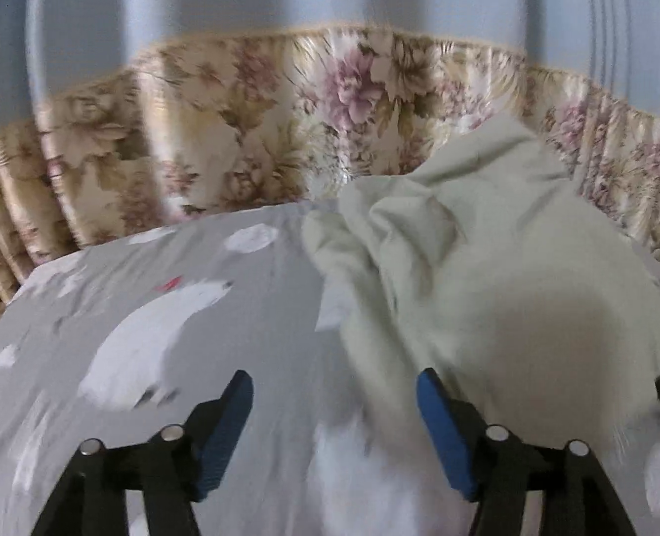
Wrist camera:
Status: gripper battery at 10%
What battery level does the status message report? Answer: 10%
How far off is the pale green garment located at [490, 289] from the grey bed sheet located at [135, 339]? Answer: About 27.0 cm
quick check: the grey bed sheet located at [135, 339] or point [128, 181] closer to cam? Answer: The grey bed sheet located at [135, 339]
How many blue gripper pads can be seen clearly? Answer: Two
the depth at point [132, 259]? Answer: About 32.0 cm
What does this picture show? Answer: It shows a rumpled pale green cloth on a grey patterned sheet, with a blue and floral curtain behind it and two black grippers in front.
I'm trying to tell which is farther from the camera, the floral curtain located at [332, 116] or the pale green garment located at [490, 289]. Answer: The floral curtain
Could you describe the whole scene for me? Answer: A crumpled pale green cloth lies on a grey sheet printed with white shapes, which looks like bedding. Behind it hangs a curtain with a light blue upper part and a cream floral lower part. Two black grippers with blue pads reach in from the bottom of the view.
